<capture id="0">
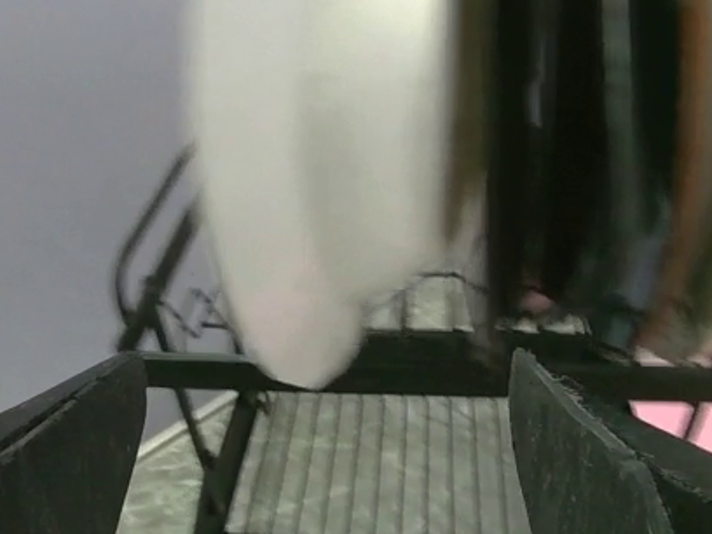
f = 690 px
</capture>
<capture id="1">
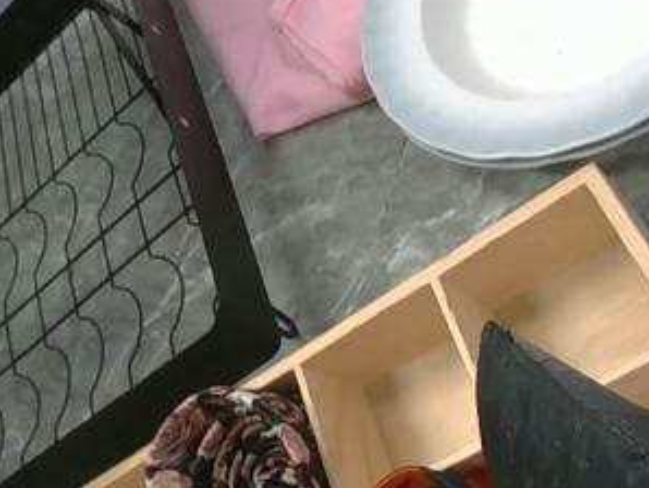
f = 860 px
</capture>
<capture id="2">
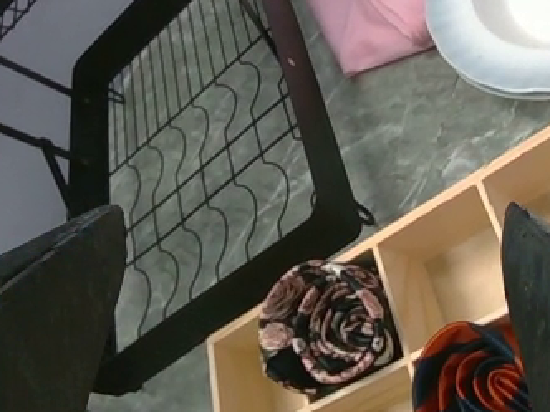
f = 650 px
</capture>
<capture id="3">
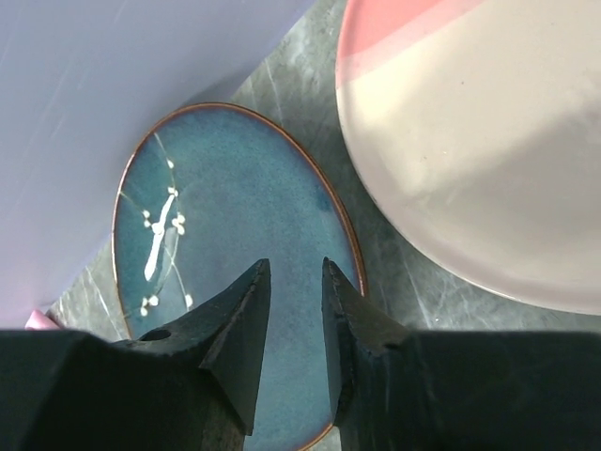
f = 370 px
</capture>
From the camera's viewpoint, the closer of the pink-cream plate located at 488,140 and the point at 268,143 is the pink-cream plate located at 488,140.
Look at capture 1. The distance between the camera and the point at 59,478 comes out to 46.7 cm.
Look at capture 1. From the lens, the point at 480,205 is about 43.1 cm away.
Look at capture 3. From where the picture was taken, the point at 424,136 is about 17.2 cm away.
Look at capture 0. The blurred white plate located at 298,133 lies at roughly 17.5 cm from the camera.
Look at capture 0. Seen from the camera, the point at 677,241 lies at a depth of 21.9 cm.
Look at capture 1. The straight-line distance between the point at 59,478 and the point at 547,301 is 27.9 cm.
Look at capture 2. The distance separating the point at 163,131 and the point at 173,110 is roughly 2.6 cm.
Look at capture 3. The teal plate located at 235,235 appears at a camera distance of 24.4 cm.
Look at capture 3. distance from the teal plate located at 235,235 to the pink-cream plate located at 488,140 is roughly 15.9 cm
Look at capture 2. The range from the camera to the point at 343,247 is 45.5 cm.
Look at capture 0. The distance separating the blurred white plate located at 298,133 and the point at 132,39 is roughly 33.1 cm.
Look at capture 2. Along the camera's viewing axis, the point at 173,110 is 68.9 cm out.
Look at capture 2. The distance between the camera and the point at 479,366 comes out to 33.2 cm.
